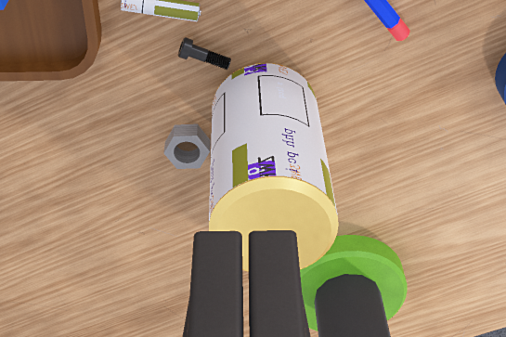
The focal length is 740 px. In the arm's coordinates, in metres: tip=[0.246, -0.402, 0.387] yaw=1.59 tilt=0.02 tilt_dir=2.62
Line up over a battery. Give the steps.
Battery: at (160, 6)
Spot straight below the gripper: above the picture
Gap right in the picture ~ -0.043 m
Gap up in the picture ~ -0.078 m
Picture right, in the arm's axes = (cos(yaw), sin(yaw)) = (cos(1.59), sin(1.59)) = (-0.019, 1.000)
Picture up, in the arm's axes = (-sin(yaw), cos(yaw)) = (-1.000, -0.019)
Move = gap right * picture right + gap up * picture up = -0.043 * (-0.019, 1.000) + (-0.078) * (-1.000, -0.019) = (0.079, -0.042) m
Target = tip + move = (0.246, -0.402) + (0.079, -0.042) = (0.325, -0.444) m
Distance to move = sqrt(0.079**2 + (-0.042)**2) = 0.089 m
Lined up before moving (within 0.02 m)? 0.089 >= 0.02, so no
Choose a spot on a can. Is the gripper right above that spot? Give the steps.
Can: at (270, 161)
Spot straight below the gripper: above the picture
Gap right in the picture ~ 0.016 m
Gap up in the picture ~ -0.117 m
Picture right, in the arm's axes = (cos(yaw), sin(yaw)) = (cos(1.59), sin(1.59)) = (-0.019, 1.000)
Picture up, in the arm's axes = (-sin(yaw), cos(yaw)) = (-1.000, -0.019)
Move = gap right * picture right + gap up * picture up = 0.016 * (-0.019, 1.000) + (-0.117) * (-1.000, -0.019) = (0.117, 0.018) m
Target = tip + move = (0.246, -0.402) + (0.117, 0.018) = (0.363, -0.384) m
Distance to move = sqrt(0.117**2 + 0.018**2) = 0.118 m
Lined up (within 0.02 m)? 0.118 >= 0.02, so no
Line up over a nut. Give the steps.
Nut: at (185, 156)
Spot straight below the gripper: above the picture
Gap right in the picture ~ -0.036 m
Gap up in the picture ~ -0.184 m
Picture right, in the arm's axes = (cos(yaw), sin(yaw)) = (cos(1.59), sin(1.59)) = (-0.019, 1.000)
Picture up, in the arm's axes = (-sin(yaw), cos(yaw)) = (-1.000, -0.019)
Move = gap right * picture right + gap up * picture up = -0.036 * (-0.019, 1.000) + (-0.184) * (-1.000, -0.019) = (0.185, -0.033) m
Target = tip + move = (0.246, -0.402) + (0.185, -0.033) = (0.431, -0.435) m
Distance to move = sqrt(0.185**2 + (-0.033)**2) = 0.188 m
Lined up before moving (within 0.02 m)? 0.188 >= 0.02, so no
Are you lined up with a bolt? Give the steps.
Bolt: at (202, 54)
Spot straight below the gripper: above the picture
Gap right in the picture ~ -0.020 m
Gap up in the picture ~ -0.109 m
Picture right, in the arm's axes = (cos(yaw), sin(yaw)) = (cos(1.59), sin(1.59)) = (-0.019, 1.000)
Picture up, in the arm's axes = (-sin(yaw), cos(yaw)) = (-1.000, -0.019)
Move = gap right * picture right + gap up * picture up = -0.020 * (-0.019, 1.000) + (-0.109) * (-1.000, -0.019) = (0.109, -0.018) m
Target = tip + move = (0.246, -0.402) + (0.109, -0.018) = (0.355, -0.420) m
Distance to move = sqrt(0.109**2 + (-0.018)**2) = 0.110 m
Lined up (within 0.02 m)? 0.110 >= 0.02, so no
